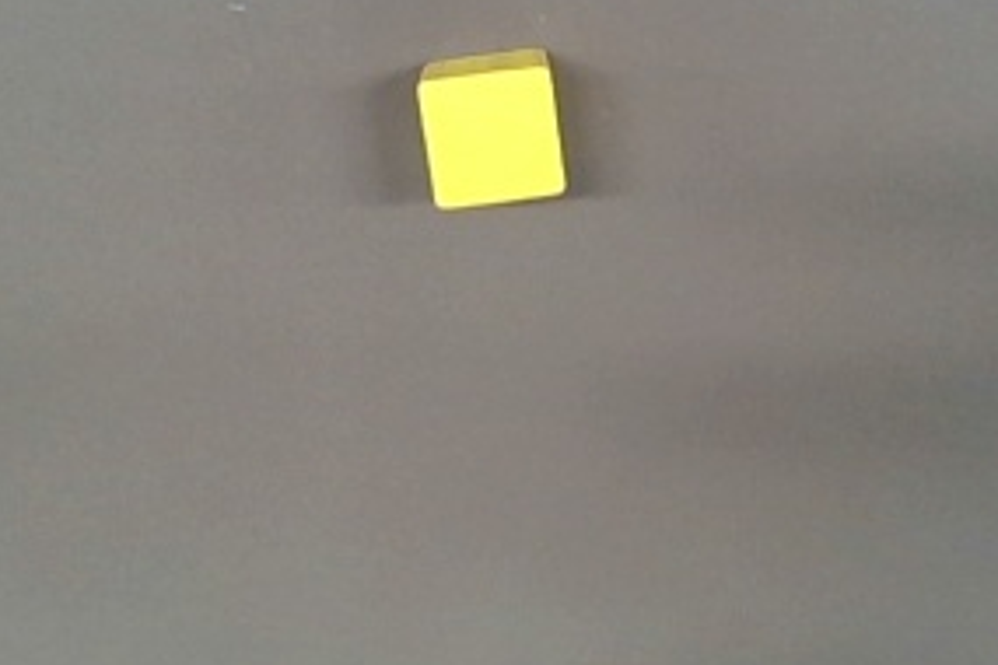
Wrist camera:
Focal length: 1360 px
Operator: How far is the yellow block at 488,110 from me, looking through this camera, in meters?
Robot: Roughly 0.499 m.
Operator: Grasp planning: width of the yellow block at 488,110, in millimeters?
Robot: Roughly 49 mm.
